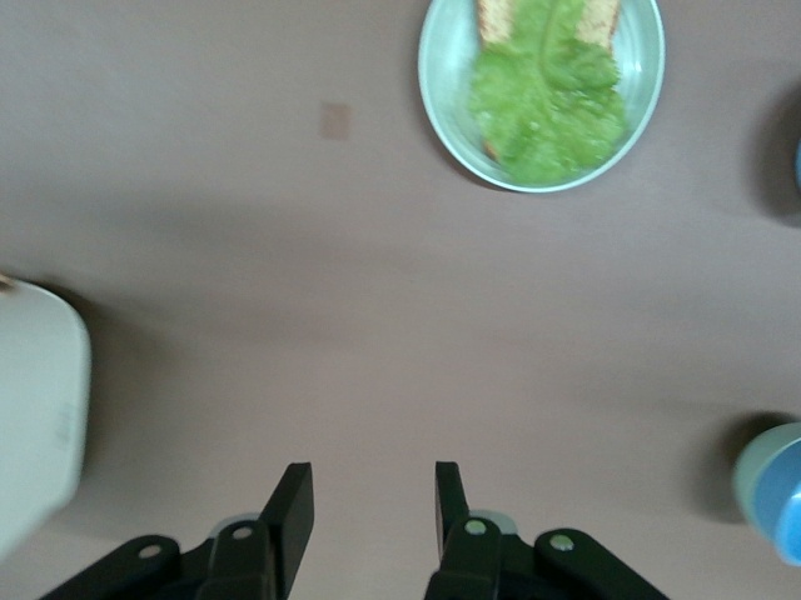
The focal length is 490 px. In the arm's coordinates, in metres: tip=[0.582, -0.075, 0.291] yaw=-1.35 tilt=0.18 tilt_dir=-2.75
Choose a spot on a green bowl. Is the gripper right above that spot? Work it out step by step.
Green bowl: pixel (448, 40)
Spot straight below the gripper: (382, 287)
Offset right in the picture: about 0.061 m
Offset up in the picture: about 0.207 m
Picture right, in the arm's axes = (cos(yaw), sin(yaw)) = (cos(-1.35), sin(-1.35)) = (0.219, -0.976)
Picture up, in the arm's axes = (-sin(yaw), cos(yaw)) = (0.976, 0.219)
Move = offset right * picture right + offset up * picture up = 0.061 * (0.219, -0.976) + 0.207 * (0.976, 0.219) = (0.215, -0.014) m
Goal = tip + move = (0.582, -0.075) + (0.215, -0.014) = (0.797, -0.089) m
Distance to move = sqrt(0.215^2 + (-0.014)^2) = 0.215 m
Lined up (within 0.02 m)? 0.215 >= 0.02, so no
